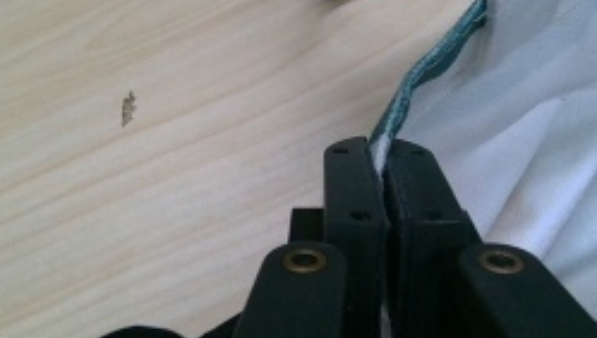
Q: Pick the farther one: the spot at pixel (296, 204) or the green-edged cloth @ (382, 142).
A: The spot at pixel (296, 204).
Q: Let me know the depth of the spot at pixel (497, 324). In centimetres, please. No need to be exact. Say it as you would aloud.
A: Six centimetres.
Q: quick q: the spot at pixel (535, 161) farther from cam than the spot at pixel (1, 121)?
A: No.
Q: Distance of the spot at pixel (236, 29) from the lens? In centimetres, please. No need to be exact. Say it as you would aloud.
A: Twenty-three centimetres.
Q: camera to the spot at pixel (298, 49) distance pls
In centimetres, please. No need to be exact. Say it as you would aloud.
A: Twenty-two centimetres.
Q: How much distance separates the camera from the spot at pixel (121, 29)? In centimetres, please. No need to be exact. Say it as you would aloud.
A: Twenty-four centimetres.
